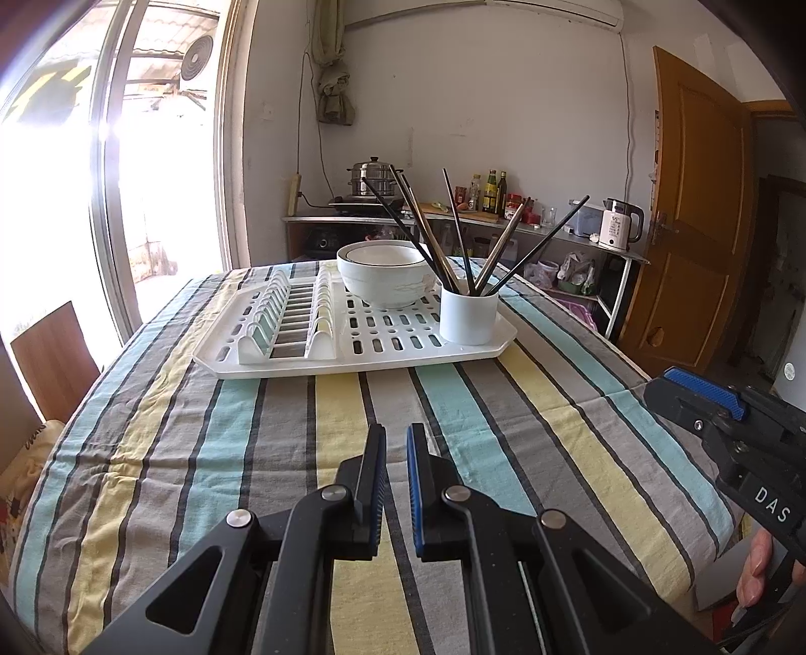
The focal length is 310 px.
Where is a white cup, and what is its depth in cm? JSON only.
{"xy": [466, 317], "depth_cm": 33.6}
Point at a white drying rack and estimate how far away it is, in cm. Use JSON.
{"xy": [286, 326], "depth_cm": 38.9}
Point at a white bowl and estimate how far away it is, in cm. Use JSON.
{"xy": [387, 273], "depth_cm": 37.9}
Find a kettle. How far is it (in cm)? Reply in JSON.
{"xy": [617, 221], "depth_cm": 102.4}
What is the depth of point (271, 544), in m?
0.06
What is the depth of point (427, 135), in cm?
146.9
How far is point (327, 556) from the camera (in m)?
0.06
